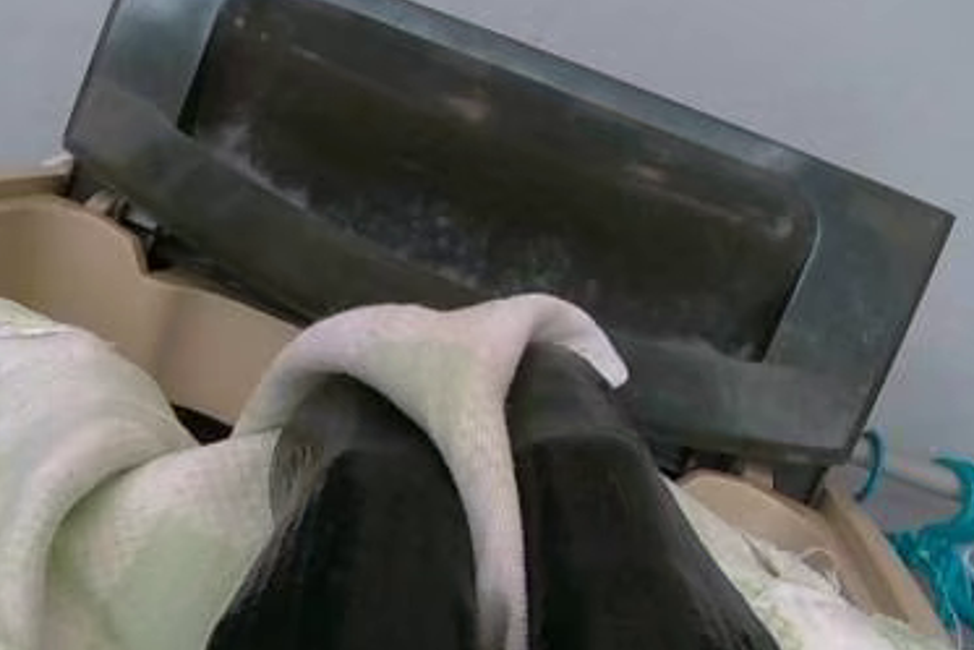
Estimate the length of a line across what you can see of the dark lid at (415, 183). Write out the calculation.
Real size ≈ 44.8 cm
Endpoints: (93, 65), (892, 358)
Size in the image = √((892 − 93)² + (358 − 65)²) = 851 px
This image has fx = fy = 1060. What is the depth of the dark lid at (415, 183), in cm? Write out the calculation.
Depth = focal length × real size / size in the image = 1060 × 44.8 / 851 = 55.8 cm
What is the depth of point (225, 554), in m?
0.090
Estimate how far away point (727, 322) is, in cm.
55.1
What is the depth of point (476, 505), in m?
0.067
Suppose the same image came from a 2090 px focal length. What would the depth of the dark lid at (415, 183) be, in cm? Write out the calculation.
Depth = focal length × real size / size in the image = 2090 × 44.8 / 851 = 110.0 cm
